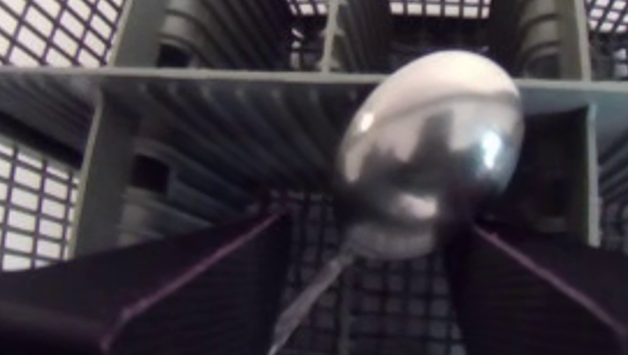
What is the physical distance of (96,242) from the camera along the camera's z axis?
0.404ft

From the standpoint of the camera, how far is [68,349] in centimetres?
4.5

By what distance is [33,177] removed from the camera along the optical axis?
243 millimetres

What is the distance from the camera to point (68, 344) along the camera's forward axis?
45 mm
